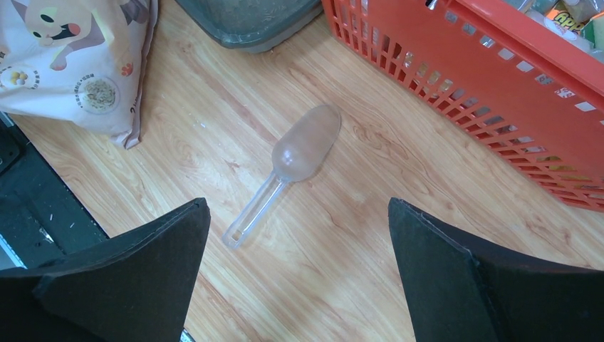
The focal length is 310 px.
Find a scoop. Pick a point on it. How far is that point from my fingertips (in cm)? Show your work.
Where the fingertips would meet: pixel (286, 206), depth ≈ 14.9 cm
Scoop: pixel (303, 146), depth ≈ 40.1 cm
Forward = object depth − fingertip depth = 40.1 − 14.9 = 25.2 cm
Right of the fingertips ≈ 1.1 cm
Down from the fingertips ≈ -4.8 cm
Straight-line distance = √(forward² + right² + down²) = √(25.2² + 1.1² + (-4.8)²) = 25.7 cm
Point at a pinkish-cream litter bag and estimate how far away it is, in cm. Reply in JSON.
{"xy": [74, 42], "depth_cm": 36.7}
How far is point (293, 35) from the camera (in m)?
0.440
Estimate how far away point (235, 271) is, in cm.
41.6
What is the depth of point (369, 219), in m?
0.403
